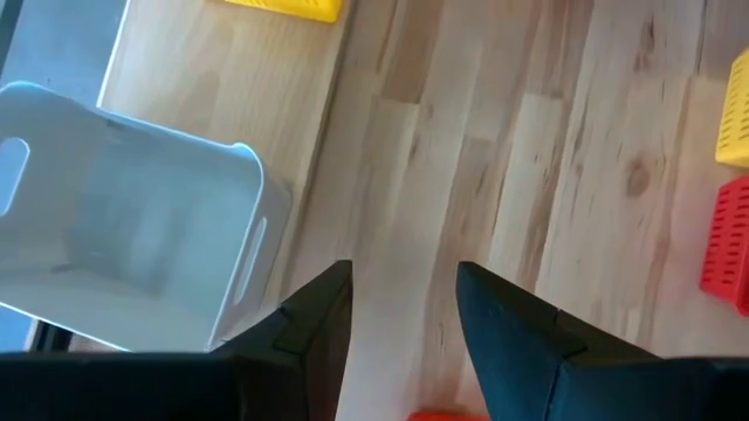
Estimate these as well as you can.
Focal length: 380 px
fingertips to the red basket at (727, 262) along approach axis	6 inches.
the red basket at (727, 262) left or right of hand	Right.
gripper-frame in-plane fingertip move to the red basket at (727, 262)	10 inches to the right; 3 inches down.
